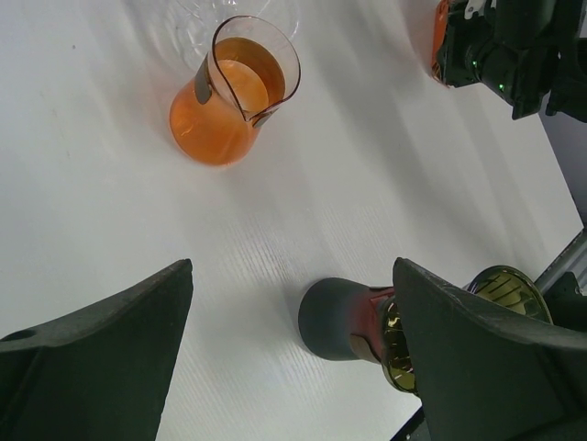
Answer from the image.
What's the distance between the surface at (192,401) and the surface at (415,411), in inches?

11.2 inches

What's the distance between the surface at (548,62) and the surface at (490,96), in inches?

12.4 inches

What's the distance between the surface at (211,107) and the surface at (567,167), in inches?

32.2 inches

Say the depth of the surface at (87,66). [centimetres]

32.9 centimetres

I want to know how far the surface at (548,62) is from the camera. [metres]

0.352 metres

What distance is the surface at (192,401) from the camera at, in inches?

12.8 inches

